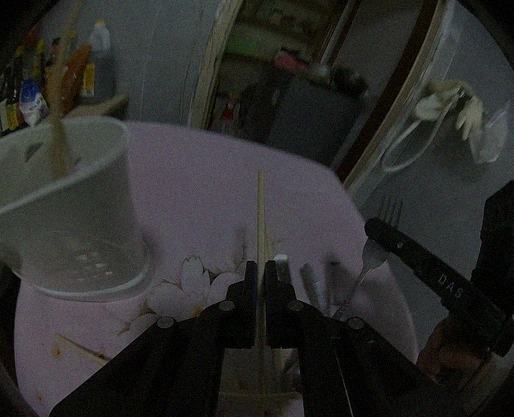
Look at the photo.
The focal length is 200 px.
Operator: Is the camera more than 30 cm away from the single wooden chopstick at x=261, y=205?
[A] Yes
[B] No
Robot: B
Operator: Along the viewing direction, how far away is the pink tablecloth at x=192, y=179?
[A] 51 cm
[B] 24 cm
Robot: B
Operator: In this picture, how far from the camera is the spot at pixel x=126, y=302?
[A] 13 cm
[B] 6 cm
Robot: A
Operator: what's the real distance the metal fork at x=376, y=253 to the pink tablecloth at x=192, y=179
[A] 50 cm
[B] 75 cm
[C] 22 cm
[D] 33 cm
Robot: C
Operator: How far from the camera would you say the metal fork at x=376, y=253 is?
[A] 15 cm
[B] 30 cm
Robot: A
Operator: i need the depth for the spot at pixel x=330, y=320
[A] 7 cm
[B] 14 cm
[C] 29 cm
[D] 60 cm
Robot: A
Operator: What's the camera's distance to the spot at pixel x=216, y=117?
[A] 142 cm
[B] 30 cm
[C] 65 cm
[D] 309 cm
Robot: A
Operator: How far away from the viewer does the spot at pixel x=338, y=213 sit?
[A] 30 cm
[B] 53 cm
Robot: A
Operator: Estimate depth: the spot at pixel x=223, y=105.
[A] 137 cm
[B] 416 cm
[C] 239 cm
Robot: A
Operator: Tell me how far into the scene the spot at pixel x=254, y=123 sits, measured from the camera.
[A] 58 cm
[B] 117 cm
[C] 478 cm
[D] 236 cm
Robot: B
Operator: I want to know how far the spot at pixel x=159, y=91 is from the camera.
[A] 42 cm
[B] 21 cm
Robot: A
